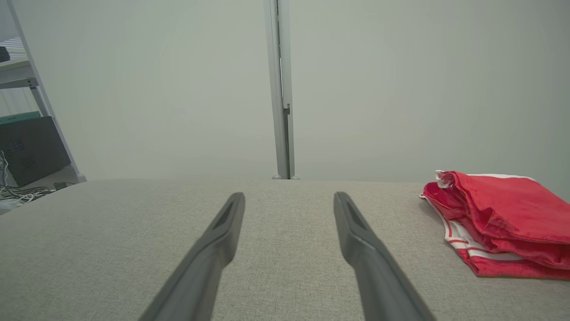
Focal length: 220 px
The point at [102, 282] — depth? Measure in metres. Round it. 0.25 m
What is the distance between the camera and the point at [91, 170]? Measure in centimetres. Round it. 102 cm
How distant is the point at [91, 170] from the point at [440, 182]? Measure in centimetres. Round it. 134 cm
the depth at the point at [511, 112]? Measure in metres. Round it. 0.61 m
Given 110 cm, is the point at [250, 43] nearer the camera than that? yes
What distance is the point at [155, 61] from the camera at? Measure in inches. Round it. 30 in
